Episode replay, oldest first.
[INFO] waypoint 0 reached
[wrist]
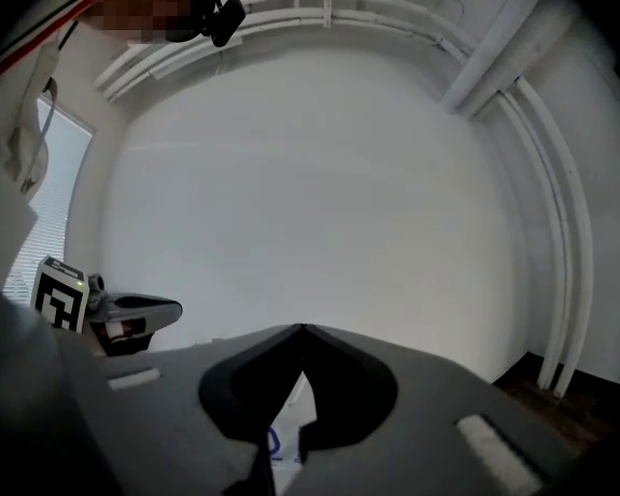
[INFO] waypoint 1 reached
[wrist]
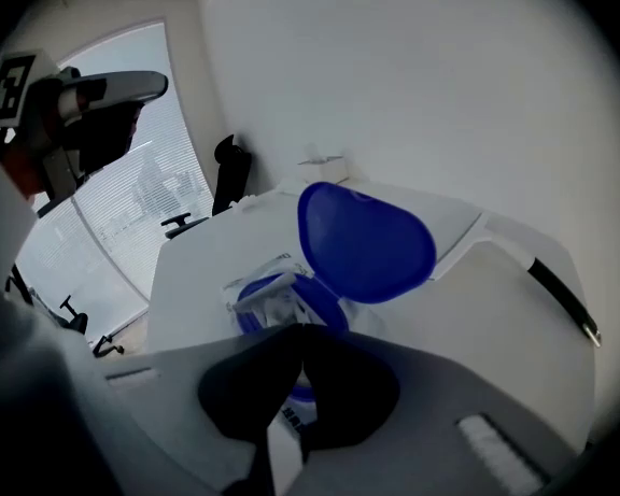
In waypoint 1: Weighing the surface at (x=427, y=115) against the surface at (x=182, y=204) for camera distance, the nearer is the surface at (x=427, y=115).
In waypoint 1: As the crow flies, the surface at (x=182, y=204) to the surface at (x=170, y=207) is 10 cm.
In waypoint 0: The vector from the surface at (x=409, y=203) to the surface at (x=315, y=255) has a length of 48 cm.
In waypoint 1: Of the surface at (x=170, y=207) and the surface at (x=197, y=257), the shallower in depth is the surface at (x=197, y=257).
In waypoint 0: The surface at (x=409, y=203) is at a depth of 65 cm.
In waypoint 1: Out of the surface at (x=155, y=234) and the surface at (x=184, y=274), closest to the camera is the surface at (x=184, y=274).
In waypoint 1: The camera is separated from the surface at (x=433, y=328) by 11 cm.
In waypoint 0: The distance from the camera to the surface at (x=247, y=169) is 68 cm.
